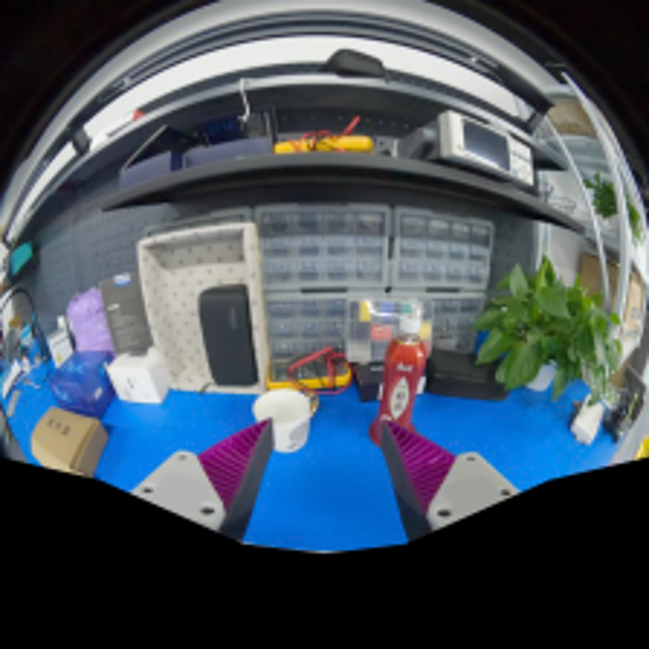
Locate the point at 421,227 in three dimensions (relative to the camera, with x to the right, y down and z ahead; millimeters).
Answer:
(211, -211, 504)

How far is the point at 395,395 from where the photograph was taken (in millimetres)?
346

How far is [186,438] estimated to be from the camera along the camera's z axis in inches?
15.38

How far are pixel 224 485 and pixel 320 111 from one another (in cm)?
73.3

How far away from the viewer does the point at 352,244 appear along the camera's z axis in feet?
1.69

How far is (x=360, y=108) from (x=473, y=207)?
1.464 feet

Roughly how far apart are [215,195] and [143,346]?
0.44m

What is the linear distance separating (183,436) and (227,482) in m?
0.42

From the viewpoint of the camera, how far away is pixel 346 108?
46.3cm

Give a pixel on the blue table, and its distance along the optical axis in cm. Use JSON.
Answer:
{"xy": [325, 488], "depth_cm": 32.0}

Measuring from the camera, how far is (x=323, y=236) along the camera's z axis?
50.4 cm

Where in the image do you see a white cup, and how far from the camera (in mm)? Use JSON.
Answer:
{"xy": [285, 415], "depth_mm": 412}

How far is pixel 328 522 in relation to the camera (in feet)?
0.86

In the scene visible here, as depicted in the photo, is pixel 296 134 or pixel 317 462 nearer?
pixel 317 462

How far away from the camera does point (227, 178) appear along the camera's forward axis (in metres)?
0.39

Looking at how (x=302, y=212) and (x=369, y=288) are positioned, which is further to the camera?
(x=369, y=288)

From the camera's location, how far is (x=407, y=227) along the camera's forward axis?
503 mm

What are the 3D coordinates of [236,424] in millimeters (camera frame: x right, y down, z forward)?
(-175, 197, 442)

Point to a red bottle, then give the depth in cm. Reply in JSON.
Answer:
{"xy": [404, 378], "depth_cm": 33.1}

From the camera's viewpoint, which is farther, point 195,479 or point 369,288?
point 369,288
